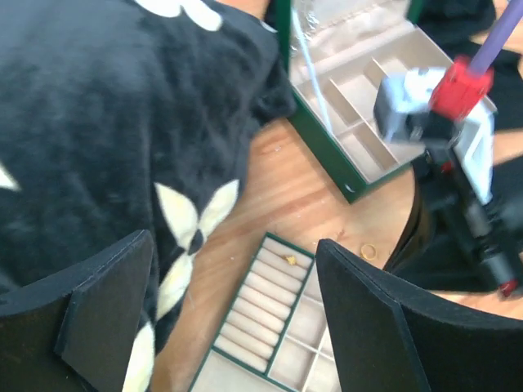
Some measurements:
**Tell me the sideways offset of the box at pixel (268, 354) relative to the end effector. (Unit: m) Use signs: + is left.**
-0.037

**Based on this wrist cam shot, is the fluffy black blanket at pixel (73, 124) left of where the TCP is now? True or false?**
true

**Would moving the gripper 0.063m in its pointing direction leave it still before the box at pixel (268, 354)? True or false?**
false

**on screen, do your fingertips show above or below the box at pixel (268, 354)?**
above

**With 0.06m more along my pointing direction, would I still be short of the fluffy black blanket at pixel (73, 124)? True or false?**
true

